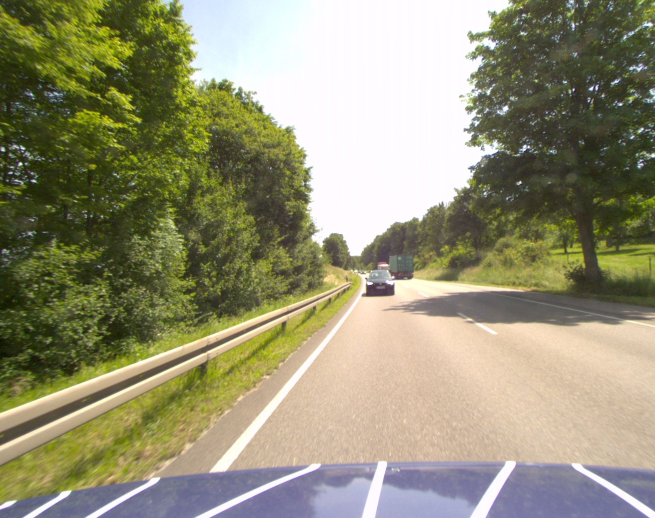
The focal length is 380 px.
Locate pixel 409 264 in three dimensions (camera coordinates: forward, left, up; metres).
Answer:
(52.83, -11.96, -0.86)

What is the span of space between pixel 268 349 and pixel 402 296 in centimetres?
1615

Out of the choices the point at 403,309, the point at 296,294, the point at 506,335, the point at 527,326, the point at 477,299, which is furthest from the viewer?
the point at 296,294

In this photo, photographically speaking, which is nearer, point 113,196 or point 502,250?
point 113,196

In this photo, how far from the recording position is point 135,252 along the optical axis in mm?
10097

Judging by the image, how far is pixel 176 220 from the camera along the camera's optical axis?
13373 millimetres

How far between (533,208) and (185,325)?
18.4m

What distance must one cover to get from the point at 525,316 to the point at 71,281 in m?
12.2

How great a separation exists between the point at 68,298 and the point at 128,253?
7.34 ft

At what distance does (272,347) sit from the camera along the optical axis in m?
8.15

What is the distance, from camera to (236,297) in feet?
45.8

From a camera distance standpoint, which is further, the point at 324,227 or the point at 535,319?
the point at 324,227

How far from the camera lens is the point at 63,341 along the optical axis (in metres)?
7.57

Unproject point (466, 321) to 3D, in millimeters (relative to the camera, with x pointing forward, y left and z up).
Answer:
(11177, -4374, -1939)

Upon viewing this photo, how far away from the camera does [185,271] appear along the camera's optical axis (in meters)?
13.1

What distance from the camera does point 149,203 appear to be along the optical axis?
34.9 ft

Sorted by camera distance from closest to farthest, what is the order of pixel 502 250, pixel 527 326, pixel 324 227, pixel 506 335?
1. pixel 506 335
2. pixel 527 326
3. pixel 324 227
4. pixel 502 250

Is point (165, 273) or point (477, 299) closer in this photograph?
point (165, 273)

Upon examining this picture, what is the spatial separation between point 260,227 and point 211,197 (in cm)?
394

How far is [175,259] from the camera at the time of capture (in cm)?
1147

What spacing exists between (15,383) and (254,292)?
795cm

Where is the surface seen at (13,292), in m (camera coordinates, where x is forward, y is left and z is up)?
(6.72, 4.79, -0.55)

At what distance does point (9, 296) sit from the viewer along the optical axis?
6688 mm
